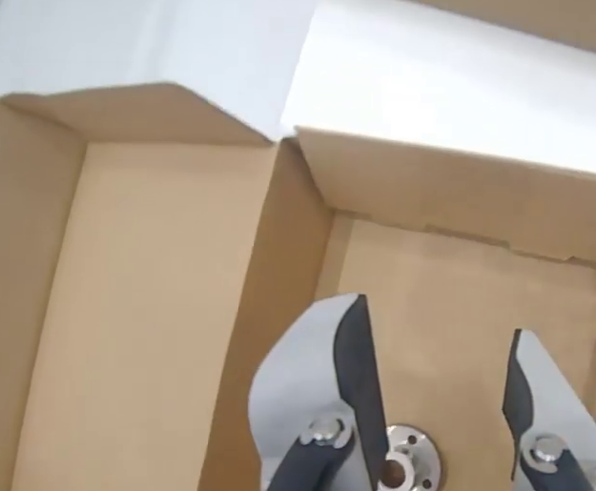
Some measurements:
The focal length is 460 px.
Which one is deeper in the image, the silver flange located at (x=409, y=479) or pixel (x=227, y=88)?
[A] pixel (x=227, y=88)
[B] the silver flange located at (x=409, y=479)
A
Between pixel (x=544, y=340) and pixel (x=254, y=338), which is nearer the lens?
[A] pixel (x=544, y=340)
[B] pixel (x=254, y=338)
A
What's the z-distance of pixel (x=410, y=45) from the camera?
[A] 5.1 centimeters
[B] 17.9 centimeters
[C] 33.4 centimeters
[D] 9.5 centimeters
C
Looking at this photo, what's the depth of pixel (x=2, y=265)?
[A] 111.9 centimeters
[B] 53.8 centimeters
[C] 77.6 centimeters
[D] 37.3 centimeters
D
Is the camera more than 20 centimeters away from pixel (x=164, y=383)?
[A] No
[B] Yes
B
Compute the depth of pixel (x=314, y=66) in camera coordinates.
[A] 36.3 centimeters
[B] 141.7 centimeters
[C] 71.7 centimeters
A
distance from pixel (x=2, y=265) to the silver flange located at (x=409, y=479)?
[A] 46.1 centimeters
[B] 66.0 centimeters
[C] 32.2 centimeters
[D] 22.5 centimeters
C
